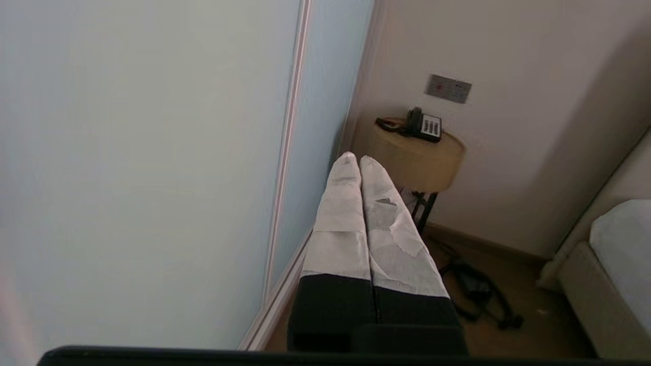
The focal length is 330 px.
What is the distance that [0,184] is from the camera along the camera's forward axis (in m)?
0.222

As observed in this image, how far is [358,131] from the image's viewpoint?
154.2 cm

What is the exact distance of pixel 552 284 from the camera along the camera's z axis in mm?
1598
